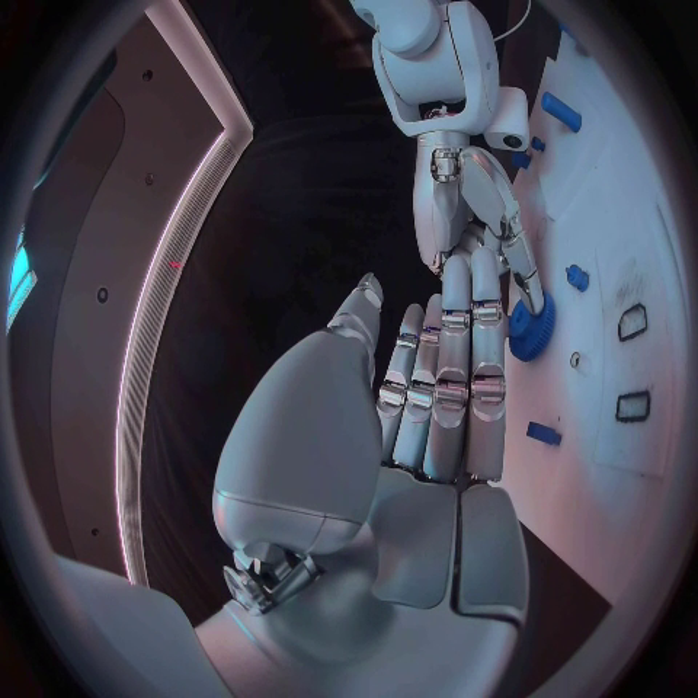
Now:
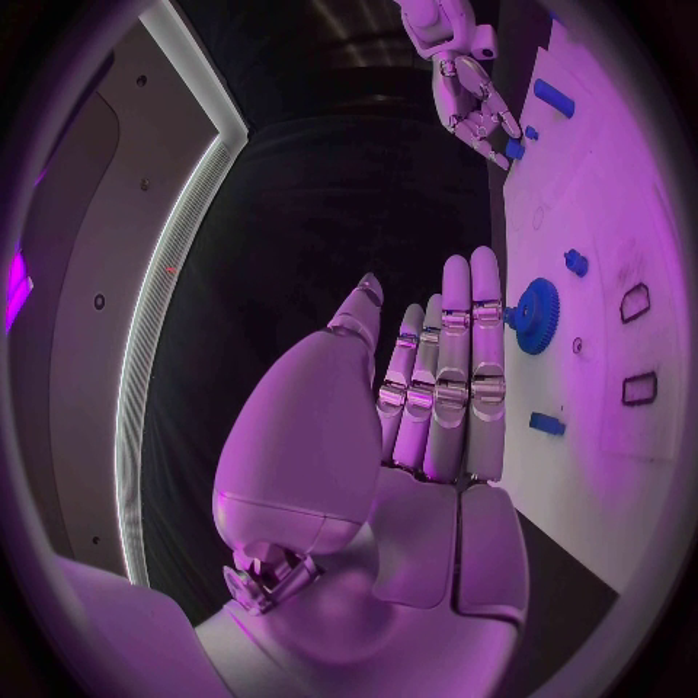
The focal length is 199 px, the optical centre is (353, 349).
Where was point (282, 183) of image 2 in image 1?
[286, 182]
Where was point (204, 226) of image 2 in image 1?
[207, 222]
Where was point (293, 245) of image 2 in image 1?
[296, 244]
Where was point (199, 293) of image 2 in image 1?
[202, 289]
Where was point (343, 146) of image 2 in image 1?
[348, 145]
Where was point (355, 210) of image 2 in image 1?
[359, 210]
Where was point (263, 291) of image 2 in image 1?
[266, 289]
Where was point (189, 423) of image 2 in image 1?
[190, 419]
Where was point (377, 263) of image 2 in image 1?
[378, 264]
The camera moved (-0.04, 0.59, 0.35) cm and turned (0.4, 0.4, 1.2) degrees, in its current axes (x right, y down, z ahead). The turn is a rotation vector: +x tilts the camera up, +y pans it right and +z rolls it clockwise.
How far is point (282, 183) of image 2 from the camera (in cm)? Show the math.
Match in image 1: (286, 182)
Lens distortion: too large to triangulate
Estimated depth: about 73.4 cm
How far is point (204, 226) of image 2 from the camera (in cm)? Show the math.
Match in image 1: (207, 222)
Lens distortion: too large to triangulate
Estimated depth: about 85.7 cm
